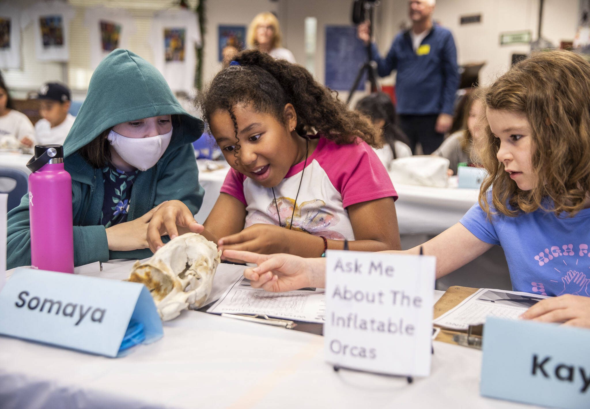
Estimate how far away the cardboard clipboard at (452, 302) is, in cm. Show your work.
Endpoints: (459, 286), (444, 342)
True size ≈ 10.5 cm
Apparent size = √((459 − 444)² + (342 − 286)²) = 58 px
Focal length ≈ 460 px
Distance = focal length × true size / apparent size = 460 × 10.5 / 58 = 83.3 cm
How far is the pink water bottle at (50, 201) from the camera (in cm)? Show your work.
Endpoints: (48, 144), (52, 271)
True size ≈ 22.8 cm
Apparent size = √((52 − 48)² + (271 − 144)²) = 127 px
Distance = focal length × true size / apparent size = 460 × 22.8 / 127 = 82.6 cm
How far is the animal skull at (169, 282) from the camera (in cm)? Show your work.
Endpoints: (151, 295), (220, 252)
True size ≈ 13.7 cm
Apparent size = √((220 − 151)² + (295 − 252)²) = 81 px
Distance = focal length × true size / apparent size = 460 × 13.7 / 81 = 77.8 cm
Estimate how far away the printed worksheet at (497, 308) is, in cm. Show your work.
Endpoints: (433, 321), (547, 297)
True size ≈ 20.3 cm
Apparent size = √((547 − 433)² + (321 − 297)²) = 116 px
Distance = focal length × true size / apparent size = 460 × 20.3 / 116 = 80.5 cm
